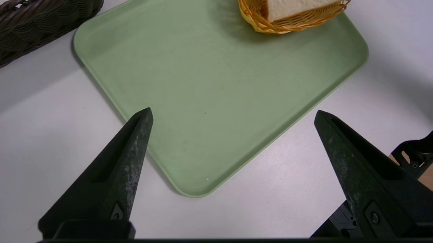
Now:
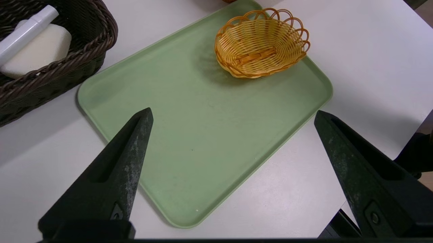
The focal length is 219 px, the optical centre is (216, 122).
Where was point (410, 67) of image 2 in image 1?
out of view
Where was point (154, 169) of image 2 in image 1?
[162, 133]
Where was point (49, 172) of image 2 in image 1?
[45, 129]
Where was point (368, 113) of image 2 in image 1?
[404, 84]
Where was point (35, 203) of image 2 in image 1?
[32, 161]
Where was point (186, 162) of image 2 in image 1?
[197, 126]
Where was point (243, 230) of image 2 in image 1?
[255, 202]
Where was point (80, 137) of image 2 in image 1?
[78, 91]
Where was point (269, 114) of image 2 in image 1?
[293, 78]
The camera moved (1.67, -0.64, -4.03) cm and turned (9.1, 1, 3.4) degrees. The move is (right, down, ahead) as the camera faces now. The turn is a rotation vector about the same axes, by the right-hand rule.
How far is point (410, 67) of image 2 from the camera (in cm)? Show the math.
Same point in image 1: out of view, so can't triangulate
Estimated depth ≈ 49.5 cm
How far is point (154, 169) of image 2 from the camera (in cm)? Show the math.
Same point in image 1: (162, 133)
Lens distortion: small
With the camera's turn undone = (162, 133) rotated by (-9.1, -1, -3.4) degrees = (158, 172)
Shift in x = 158 − 154 = 4 px, too small to triangulate
Estimated depth ≈ 31.5 cm
